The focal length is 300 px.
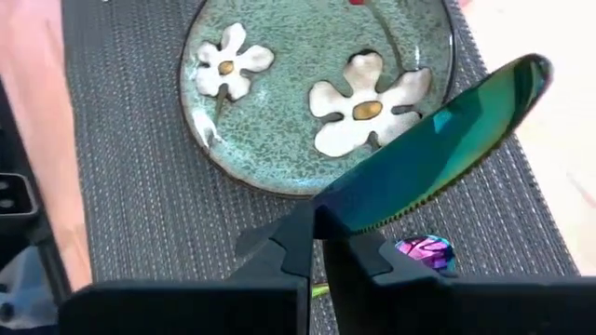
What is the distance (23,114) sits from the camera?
0.295 meters

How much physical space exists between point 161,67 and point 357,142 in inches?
7.35

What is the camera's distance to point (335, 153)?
0.217m

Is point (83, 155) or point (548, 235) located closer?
point (548, 235)

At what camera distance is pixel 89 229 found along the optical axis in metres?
0.261

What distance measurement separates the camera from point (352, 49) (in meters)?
0.229

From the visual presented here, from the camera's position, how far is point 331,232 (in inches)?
3.34

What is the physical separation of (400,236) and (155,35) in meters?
0.271

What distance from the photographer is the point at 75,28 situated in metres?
0.297

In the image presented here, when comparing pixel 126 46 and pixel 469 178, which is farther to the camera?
pixel 126 46

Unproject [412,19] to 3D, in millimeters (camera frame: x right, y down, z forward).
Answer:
(82, -107, 216)

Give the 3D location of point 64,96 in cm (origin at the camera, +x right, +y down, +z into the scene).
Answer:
(-22.3, -6.9, 28.7)

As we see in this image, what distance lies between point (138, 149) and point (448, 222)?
254 mm

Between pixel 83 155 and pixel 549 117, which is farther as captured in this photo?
pixel 83 155

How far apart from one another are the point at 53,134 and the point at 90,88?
5.6 cm

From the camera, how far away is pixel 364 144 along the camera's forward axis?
8.42 inches

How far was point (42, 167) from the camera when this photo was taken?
0.281 metres

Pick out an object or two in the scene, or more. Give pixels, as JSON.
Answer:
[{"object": "teal iridescent knife", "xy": [437, 153]}]
